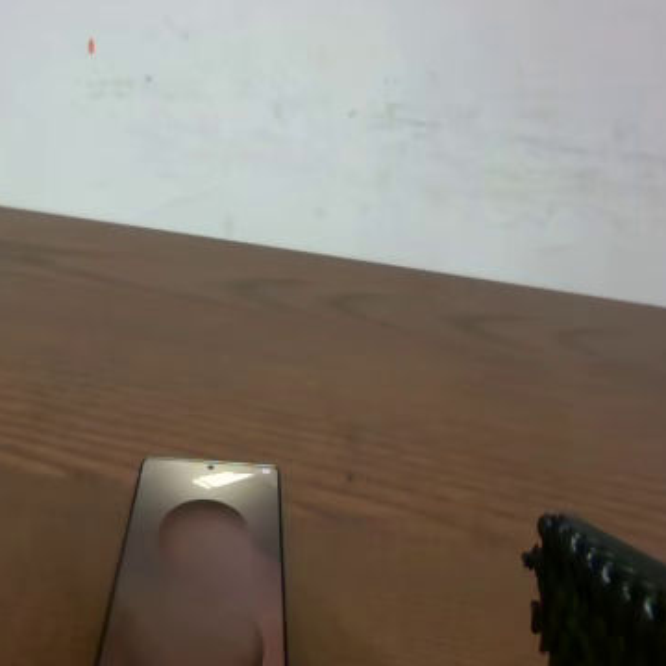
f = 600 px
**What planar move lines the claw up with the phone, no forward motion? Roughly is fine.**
Adjust 2cm left and 15cm down.

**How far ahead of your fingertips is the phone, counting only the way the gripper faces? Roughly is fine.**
Approx. 12cm.

